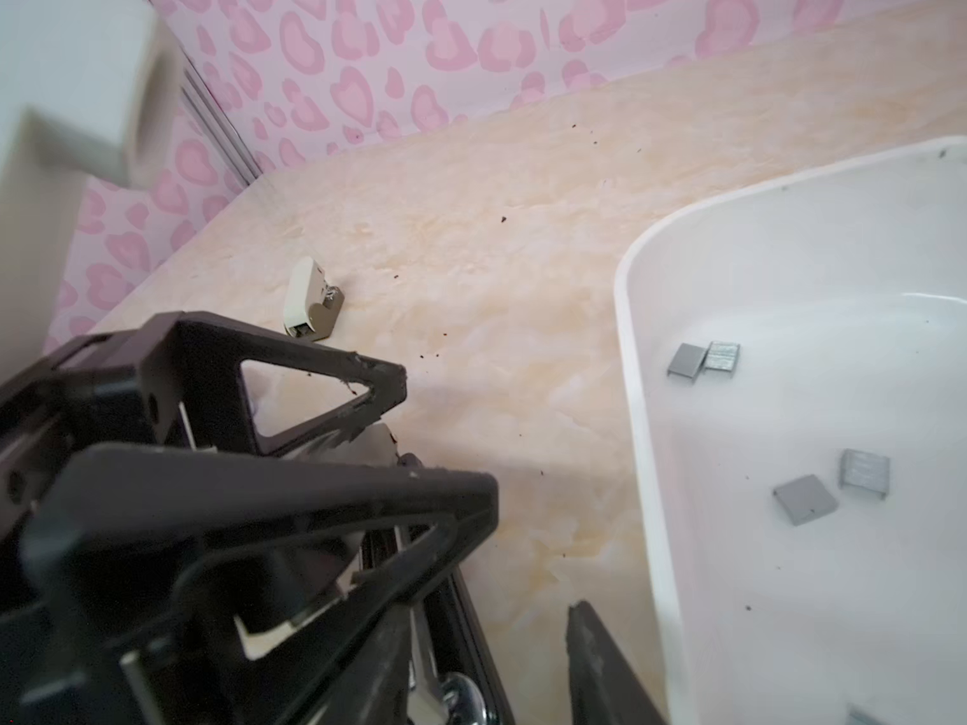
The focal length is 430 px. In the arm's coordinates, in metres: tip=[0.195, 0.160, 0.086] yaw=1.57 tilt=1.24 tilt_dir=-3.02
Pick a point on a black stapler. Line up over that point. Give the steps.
Black stapler: at (458, 718)
Spot straight below the gripper: (560, 692)
Gap right in the image ≈ -0.029 m
Gap up in the image ≈ -0.007 m
Image right, in the arm's axes = (cos(yaw), sin(yaw)) = (cos(1.57), sin(1.57)) = (0.001, 1.000)
Image up, in the arm's axes = (-sin(yaw), cos(yaw)) = (-1.000, 0.001)
Move = gap right · image right + gap up · image up = -0.029 · (0.001, 1.000) + (-0.007) · (-1.000, 0.001) = (0.007, -0.029) m
New position = tip + move = (0.195, 0.160) + (0.007, -0.029) = (0.202, 0.131) m
Distance to move = √(0.007² + (-0.029)²) = 0.030 m
Lined up already (within 0.02 m)? 0.030 ≥ 0.02, so no
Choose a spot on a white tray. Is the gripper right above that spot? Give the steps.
White tray: at (624, 298)
Spot straight below the gripper: (560, 692)
Gap right in the image ≈ 0.055 m
Gap up in the image ≈ 0.111 m
Image right, in the arm's axes = (cos(yaw), sin(yaw)) = (cos(1.57), sin(1.57)) = (0.001, 1.000)
Image up, in the arm's axes = (-sin(yaw), cos(yaw)) = (-1.000, 0.001)
Move = gap right · image right + gap up · image up = 0.055 · (0.001, 1.000) + 0.111 · (-1.000, 0.001) = (-0.111, 0.055) m
New position = tip + move = (0.195, 0.160) + (-0.111, 0.055) = (0.084, 0.215) m
Distance to move = √((-0.111)² + 0.055²) = 0.124 m
Lined up (within 0.02 m)? 0.124 ≥ 0.02, so no
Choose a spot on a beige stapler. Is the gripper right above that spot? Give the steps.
Beige stapler: at (310, 304)
Spot straight below the gripper: (560, 692)
Gap right in the image ≈ -0.162 m
Gap up in the image ≈ 0.250 m
Image right, in the arm's axes = (cos(yaw), sin(yaw)) = (cos(1.57), sin(1.57)) = (0.001, 1.000)
Image up, in the arm's axes = (-sin(yaw), cos(yaw)) = (-1.000, 0.001)
Move = gap right · image right + gap up · image up = -0.162 · (0.001, 1.000) + 0.250 · (-1.000, 0.001) = (-0.250, -0.162) m
New position = tip + move = (0.195, 0.160) + (-0.250, -0.162) = (-0.055, -0.002) m
Distance to move = √((-0.250)² + (-0.162)²) = 0.298 m
Lined up (within 0.02 m)? 0.298 ≥ 0.02, so no
